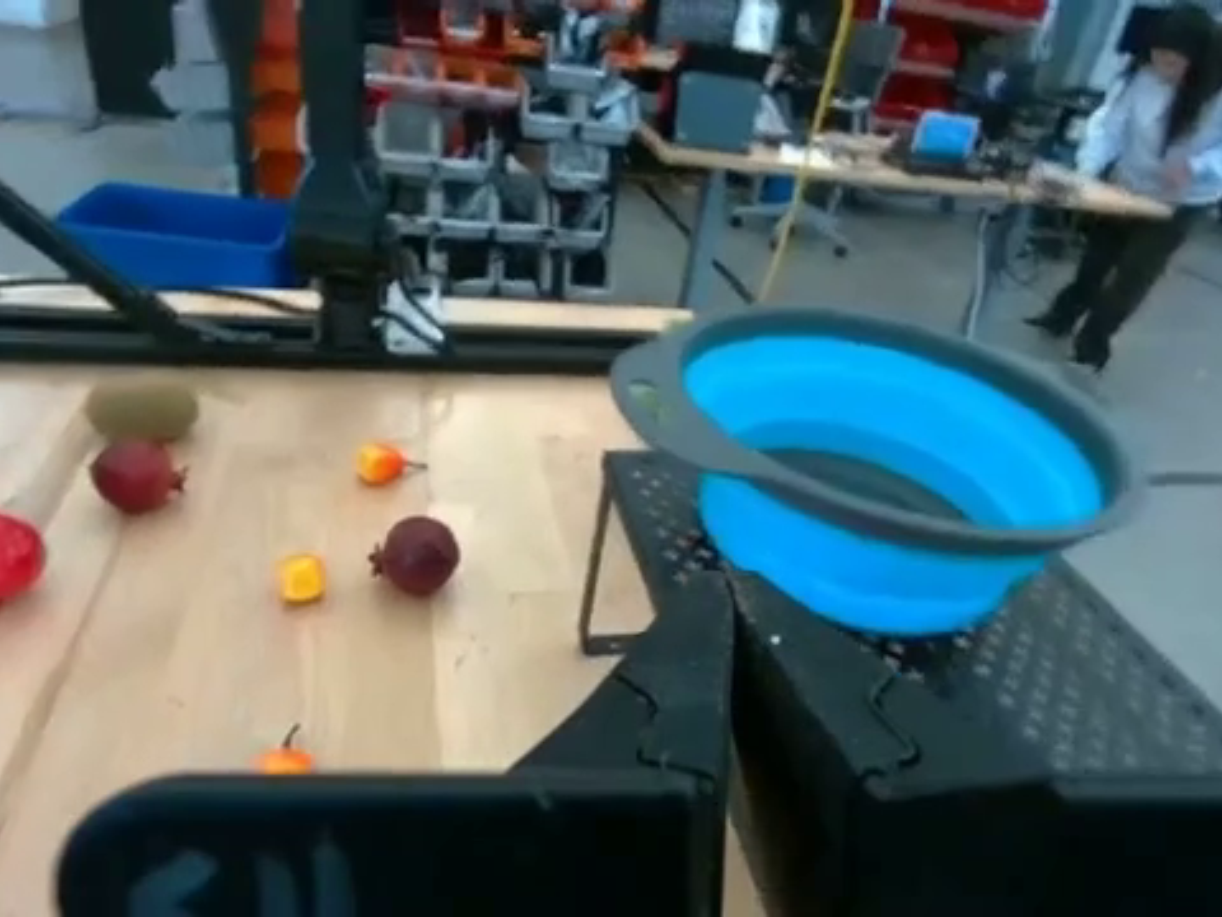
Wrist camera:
Which object is physically narrower, the pomegranate @ column 136, row 475 or the bowl @ column 910, row 467?
[A] the bowl
[B] the pomegranate

B

left or right: which way does the bowl @ column 910, row 467 go to reach the pomegranate @ column 136, row 475?
[A] left
[B] right

A

